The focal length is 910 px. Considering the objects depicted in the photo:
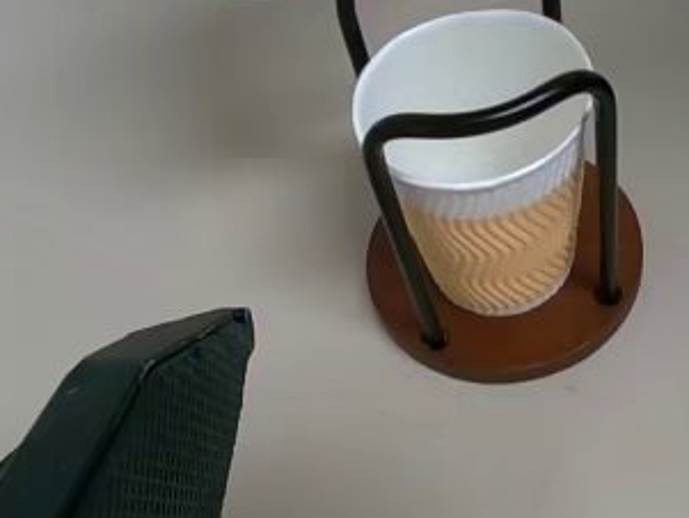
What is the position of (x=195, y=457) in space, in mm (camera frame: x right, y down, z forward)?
(-14, 19, 88)

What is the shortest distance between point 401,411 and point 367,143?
0.119 metres

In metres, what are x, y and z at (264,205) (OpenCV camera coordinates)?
(-0.033, -0.023, 0.392)

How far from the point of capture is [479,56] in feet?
0.960

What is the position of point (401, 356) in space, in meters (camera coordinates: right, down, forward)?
(0.022, 0.036, 0.337)

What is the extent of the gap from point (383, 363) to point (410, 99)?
10.0 cm

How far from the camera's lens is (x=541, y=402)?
0.314 m

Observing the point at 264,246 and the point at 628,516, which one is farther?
the point at 264,246

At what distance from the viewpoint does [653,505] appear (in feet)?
0.934

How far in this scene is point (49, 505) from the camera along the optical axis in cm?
6.6

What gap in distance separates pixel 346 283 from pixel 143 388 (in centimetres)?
28.3

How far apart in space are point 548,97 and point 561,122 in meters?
0.031

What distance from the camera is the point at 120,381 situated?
0.258 feet

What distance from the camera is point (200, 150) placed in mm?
419

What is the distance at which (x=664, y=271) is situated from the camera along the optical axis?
32.8 cm

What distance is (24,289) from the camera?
40.4 cm

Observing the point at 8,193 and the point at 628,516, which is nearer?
the point at 628,516

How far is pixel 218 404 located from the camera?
0.095m

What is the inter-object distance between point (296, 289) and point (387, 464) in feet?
0.276

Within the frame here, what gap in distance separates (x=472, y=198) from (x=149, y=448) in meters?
0.185
